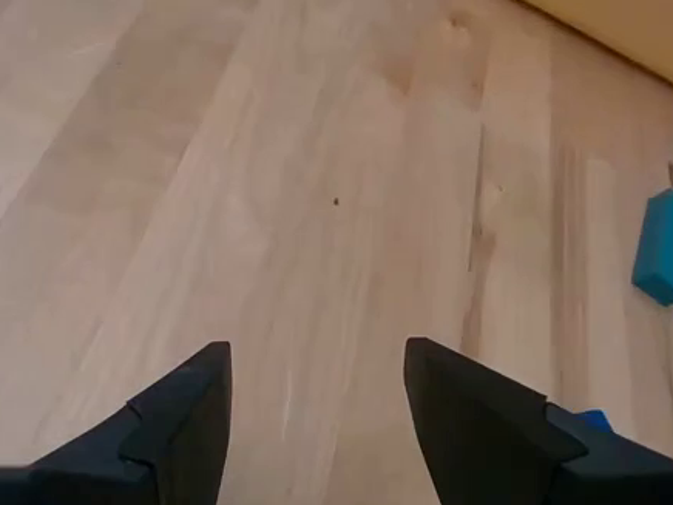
From the end effector fingertips to the small blue block located at (662, 277) it is 24.2 cm.
